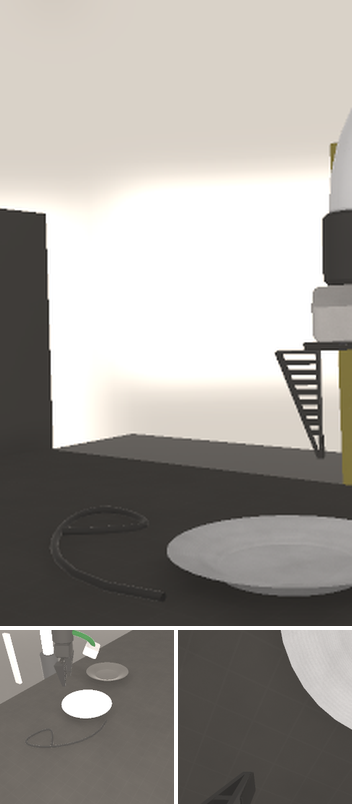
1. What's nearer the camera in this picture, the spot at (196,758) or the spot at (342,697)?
The spot at (342,697)
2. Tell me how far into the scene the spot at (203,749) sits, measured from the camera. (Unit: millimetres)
195mm
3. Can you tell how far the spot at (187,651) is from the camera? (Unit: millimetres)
165mm
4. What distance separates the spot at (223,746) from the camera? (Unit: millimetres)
190mm
